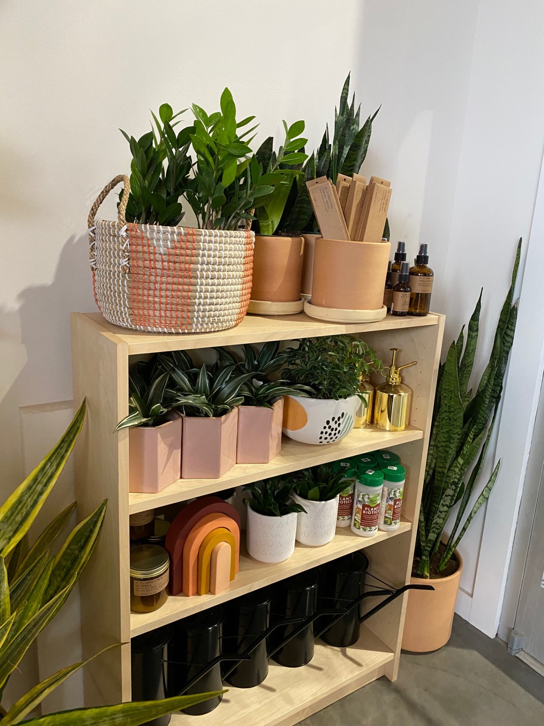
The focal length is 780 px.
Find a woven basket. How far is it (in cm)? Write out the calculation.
Location: (168, 272)
Endpoints: (90, 252), (249, 295)
Size in the image = sqrt((249 - 90)^2 + (295 - 252)^2) = 165 px
Real size: about 28.7 cm
Depth = focal length * real size / size in the image = 780 * 28.7 / 165 = 135.7 cm
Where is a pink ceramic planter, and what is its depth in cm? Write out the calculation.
Location: (154, 456)
Endpoints: (141, 493), (167, 421)
Size in the image = sqrt((167 - 141)^2 + (493 - 421)^2) = 77 px
Real size: about 14.0 cm
Depth = focal length * real size / size in the image = 780 * 14.0 / 77 = 141.8 cm
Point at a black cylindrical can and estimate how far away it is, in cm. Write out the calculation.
Location: (197, 656)
Endpoints: (192, 714), (199, 613)
Size in the image = sqrt((199 - 192)^2 + (714 - 613)^2) = 101 px
Real size: about 21.6 cm
Depth = focal length * real size / size in the image = 780 * 21.6 / 101 = 166.8 cm
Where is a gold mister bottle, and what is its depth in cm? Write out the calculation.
Location: (393, 399)
Endpoints: (390, 430), (397, 348)
Size in the image = sqrt((397 - 390)^2 + (430 - 348)^2) = 82 px
Real size: about 19.3 cm
Depth = focal length * real size / size in the image = 780 * 19.3 / 82 = 183.6 cm
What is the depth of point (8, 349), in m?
1.523
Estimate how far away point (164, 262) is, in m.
1.328
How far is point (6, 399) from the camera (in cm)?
153.8
